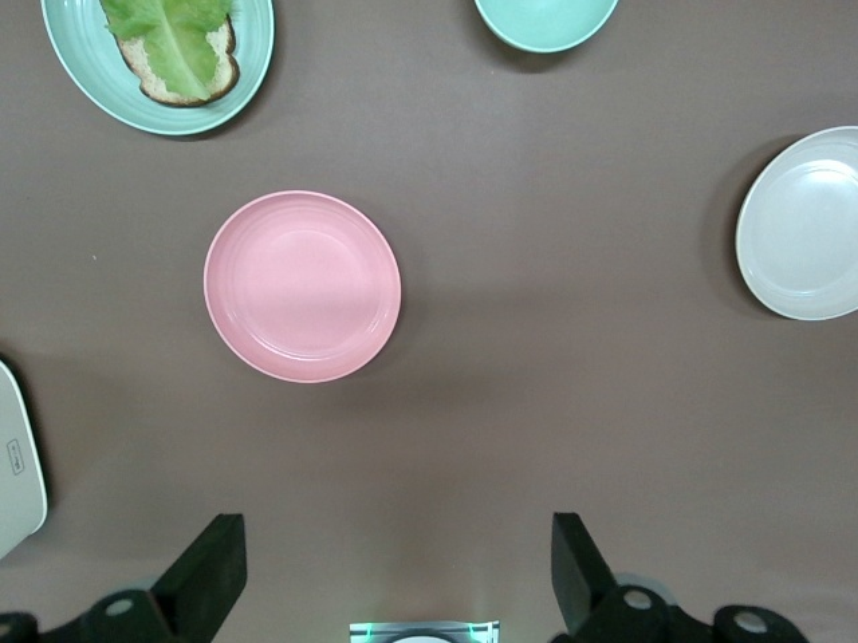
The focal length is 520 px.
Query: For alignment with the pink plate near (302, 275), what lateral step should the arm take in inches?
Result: Close to 5.0 in to the left.
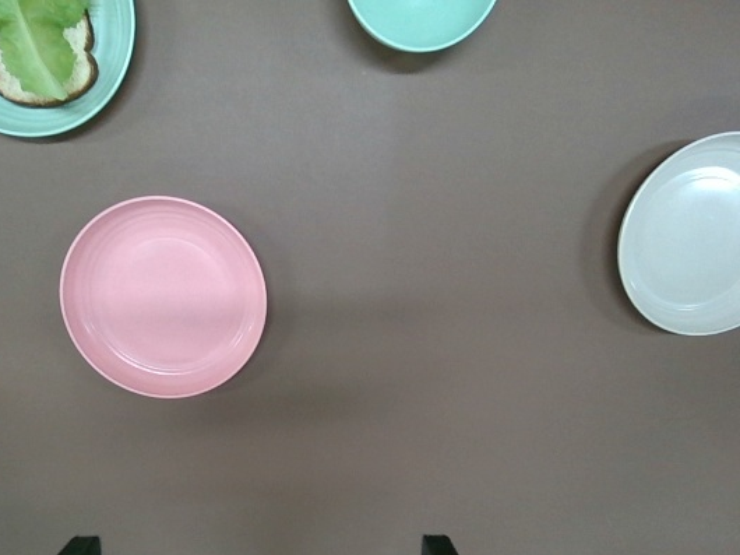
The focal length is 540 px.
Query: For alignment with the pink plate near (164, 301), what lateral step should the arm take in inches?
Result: Close to 4.9 in to the left.
